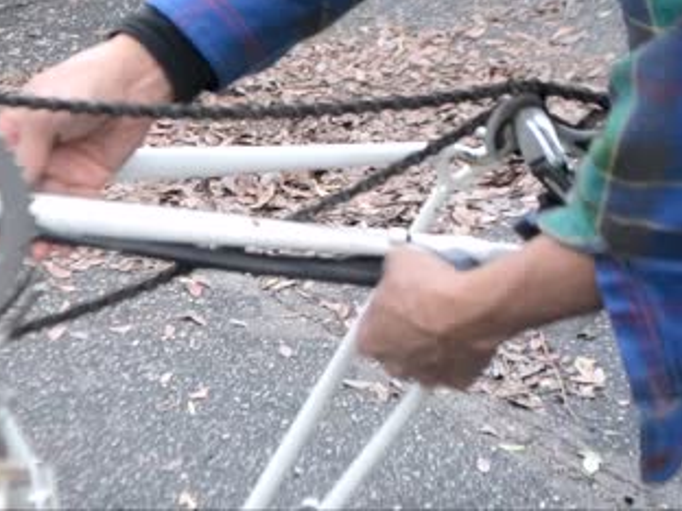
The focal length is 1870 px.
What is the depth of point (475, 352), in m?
1.162
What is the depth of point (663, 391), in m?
1.132
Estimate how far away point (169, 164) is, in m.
1.317
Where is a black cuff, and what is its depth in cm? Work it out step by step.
Location: (171, 53)
Edges: (134, 14), (206, 90)
Span in the image = √((206 − 134)² + (90 − 14)²) = 105 px
Real span ≈ 7.3 cm
Depth = focal length × real span ÷ span in the image = 1870 × 7.3 ÷ 105 = 130.0 cm
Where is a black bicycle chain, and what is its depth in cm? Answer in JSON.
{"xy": [167, 112], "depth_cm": 115.0}
